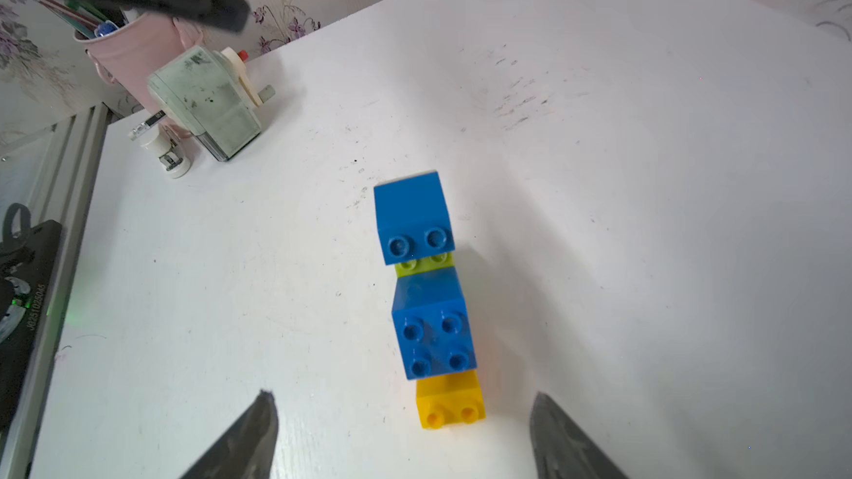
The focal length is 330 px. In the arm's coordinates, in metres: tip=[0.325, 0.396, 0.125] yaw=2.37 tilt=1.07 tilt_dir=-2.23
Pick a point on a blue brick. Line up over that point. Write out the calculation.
Blue brick: pixel (437, 311)
Going straight down, the gripper lands at: (435, 438)
Gap right in the picture ≈ 0.011 m
Gap up in the picture ≈ 0.039 m
Picture right, in the arm's axes = (cos(yaw), sin(yaw)) = (cos(2.37), sin(2.37)) = (-0.717, 0.697)
Picture up, in the arm's axes = (-sin(yaw), cos(yaw)) = (-0.697, -0.717)
Move = gap right * picture right + gap up * picture up = 0.011 * (-0.717, 0.697) + 0.039 * (-0.697, -0.717) = (-0.035, -0.020) m
Target = tip + move = (0.325, 0.396) + (-0.035, -0.020) = (0.290, 0.376) m
Length of the move = sqrt((-0.035)^2 + (-0.020)^2) = 0.040 m
Lined up before moving (within 0.02 m)? 0.040 >= 0.02, so no
